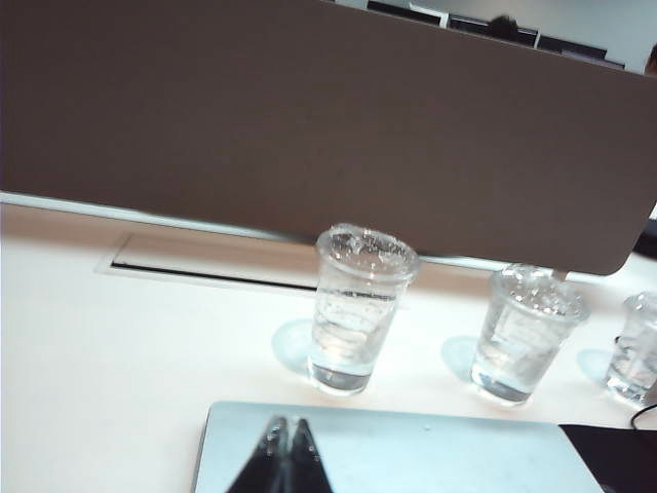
<question>What's the range from the camera to the point at (337, 391)?</question>
<answer>458 millimeters.</answer>
<question>Give me the difference in range between the point at (478, 293) and the point at (574, 317), the first being farther.</question>
<answer>279 millimeters.</answer>
<question>Can you tell how far the point at (47, 233) is from the camera?</question>
<answer>624 millimeters.</answer>
<question>Find the real distance, not the image one, between the point at (356, 308) and the point at (608, 119).</question>
<answer>518 millimeters.</answer>
<question>The point at (608, 119) vs the point at (356, 308), which is nearer the lens?</question>
<answer>The point at (356, 308).</answer>
<question>Estimate the distance from the camera to the point at (302, 104).</question>
<answer>633 millimeters.</answer>
<question>How far does the point at (337, 391) sit from the point at (574, 317)?</question>
<answer>236 millimeters.</answer>
